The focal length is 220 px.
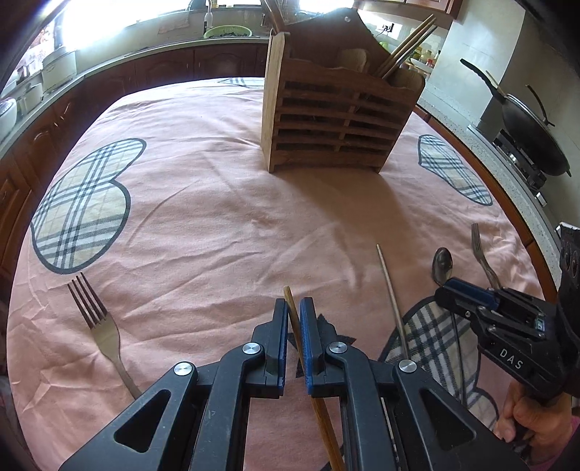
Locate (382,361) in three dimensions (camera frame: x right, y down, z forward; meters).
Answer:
(0.063, 0.080, 0.134)

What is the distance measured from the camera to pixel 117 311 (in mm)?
115

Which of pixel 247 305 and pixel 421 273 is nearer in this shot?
pixel 247 305

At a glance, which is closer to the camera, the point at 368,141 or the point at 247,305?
the point at 247,305

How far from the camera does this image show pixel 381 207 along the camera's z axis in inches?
8.51

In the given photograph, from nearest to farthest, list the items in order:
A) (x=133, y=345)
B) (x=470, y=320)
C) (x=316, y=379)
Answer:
(x=316, y=379) → (x=133, y=345) → (x=470, y=320)

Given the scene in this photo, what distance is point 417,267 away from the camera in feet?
0.602

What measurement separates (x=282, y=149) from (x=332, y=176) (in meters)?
0.063

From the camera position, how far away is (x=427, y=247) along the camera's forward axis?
0.200 m

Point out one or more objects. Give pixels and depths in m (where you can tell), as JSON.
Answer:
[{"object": "wooden chopstick", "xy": [291, 308]}, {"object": "wooden utensil holder", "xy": [336, 116], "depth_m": 0.178}, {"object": "pink tablecloth", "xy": [217, 225], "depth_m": 0.170}]

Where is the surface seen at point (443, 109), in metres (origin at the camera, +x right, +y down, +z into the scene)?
(0.491, -0.455, 0.497)

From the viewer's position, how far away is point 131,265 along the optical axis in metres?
0.135

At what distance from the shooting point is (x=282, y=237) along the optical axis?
174 mm

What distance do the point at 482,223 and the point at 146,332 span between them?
422 mm

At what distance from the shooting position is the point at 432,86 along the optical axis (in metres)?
0.667

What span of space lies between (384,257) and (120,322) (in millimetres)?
214

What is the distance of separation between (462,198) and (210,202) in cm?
36.0

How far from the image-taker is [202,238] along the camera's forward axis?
6.31 inches
